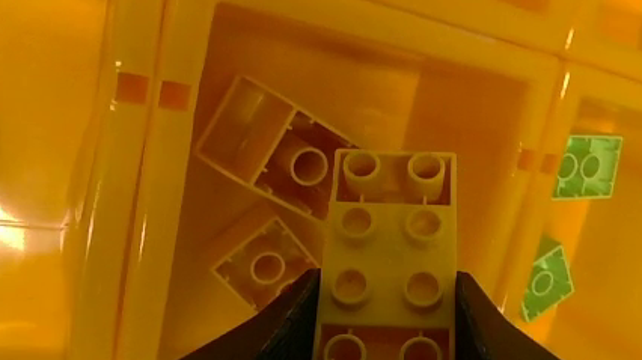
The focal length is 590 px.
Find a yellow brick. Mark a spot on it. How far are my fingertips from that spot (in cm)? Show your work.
Where the fingertips would meet: pixel (387, 281), depth ~ 14.9 cm
Yellow brick: pixel (383, 276), depth ~ 13.7 cm
Forward = object depth - fingertip depth = 13.7 - 14.9 = -1.2 cm
Right of the fingertips ~ 0.0 cm
Down from the fingertips ~ -0.3 cm
Straight-line distance = sqrt(forward**2 + right**2 + down**2) = sqrt((-1.2)**2 + 0.0**2 + (-0.3)**2) = 1.2 cm
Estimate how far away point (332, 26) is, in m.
0.15
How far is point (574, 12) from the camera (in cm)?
18.7
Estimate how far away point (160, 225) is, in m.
0.15
